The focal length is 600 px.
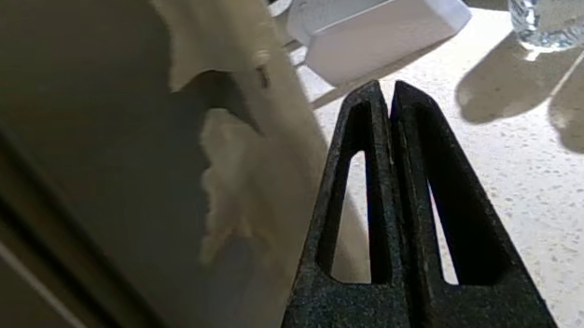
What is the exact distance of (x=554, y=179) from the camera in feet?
1.321

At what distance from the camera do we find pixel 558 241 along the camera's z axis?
0.369m

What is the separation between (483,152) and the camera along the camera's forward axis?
17.38 inches

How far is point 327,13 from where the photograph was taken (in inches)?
23.97

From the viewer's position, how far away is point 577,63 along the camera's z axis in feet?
1.549

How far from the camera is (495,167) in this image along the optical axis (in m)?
0.427

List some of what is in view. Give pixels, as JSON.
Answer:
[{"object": "open door", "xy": [46, 90]}]

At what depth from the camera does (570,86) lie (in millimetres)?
457
